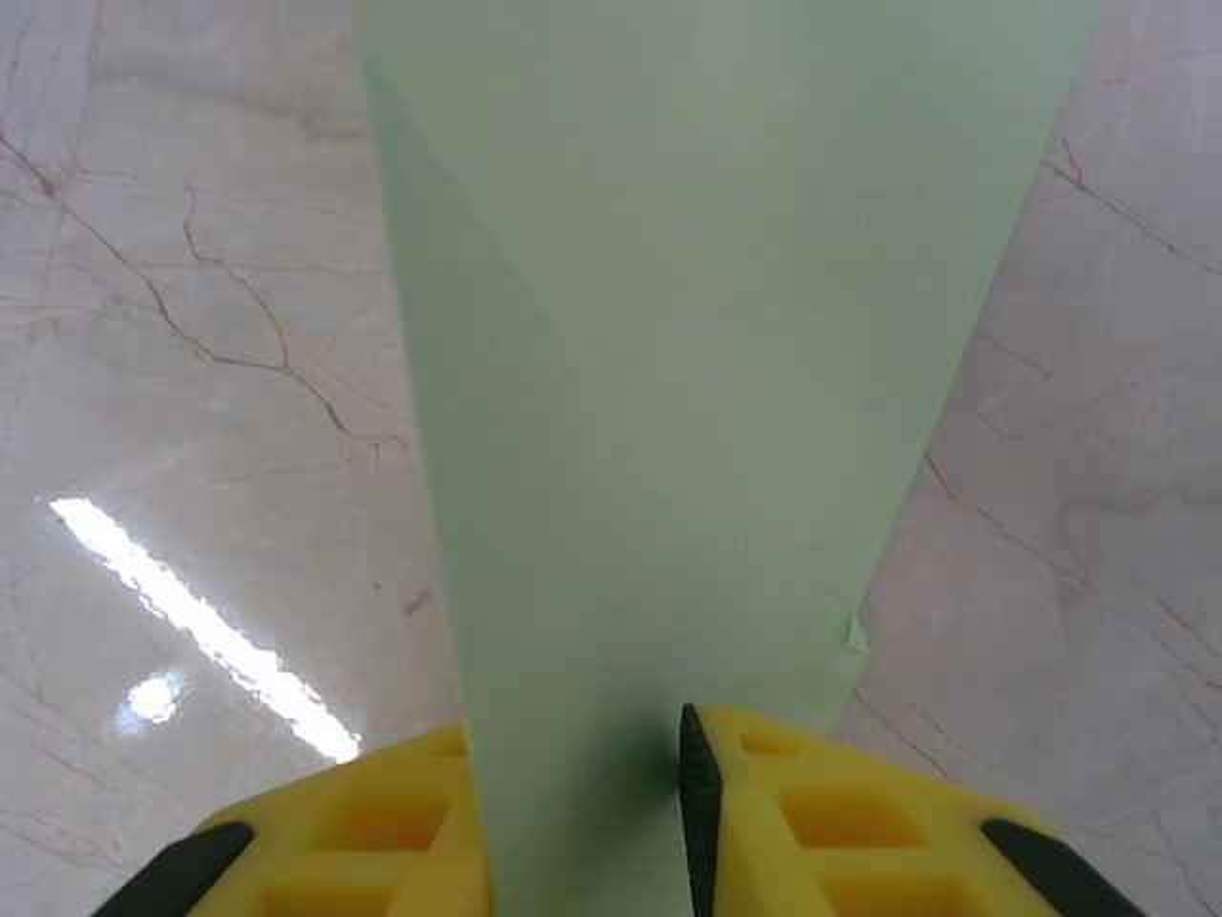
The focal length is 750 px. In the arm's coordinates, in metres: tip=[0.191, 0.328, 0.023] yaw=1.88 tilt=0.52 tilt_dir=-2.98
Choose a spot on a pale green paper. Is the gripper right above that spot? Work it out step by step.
Pale green paper: pixel (697, 230)
Spot straight below the gripper: (610, 732)
Gap right in the picture ≈ 0.013 m
Gap up in the picture ≈ 0.067 m
Picture right, in the arm's axes = (cos(yaw), sin(yaw)) = (cos(1.88), sin(1.88)) = (-0.304, 0.953)
Picture up, in the arm's axes = (-sin(yaw), cos(yaw)) = (-0.953, -0.304)
Move = gap right × picture right + gap up × picture up = 0.013 × (-0.304, 0.953) + 0.067 × (-0.953, -0.304) = (-0.068, -0.008) m
Target = tip + move = (0.191, 0.328) + (-0.068, -0.008) = (0.123, 0.320) m
Distance to move = √((-0.068)² + (-0.008)²) = 0.068 m
Lined up (within 0.02 m)? 0.068 ≥ 0.02, so no
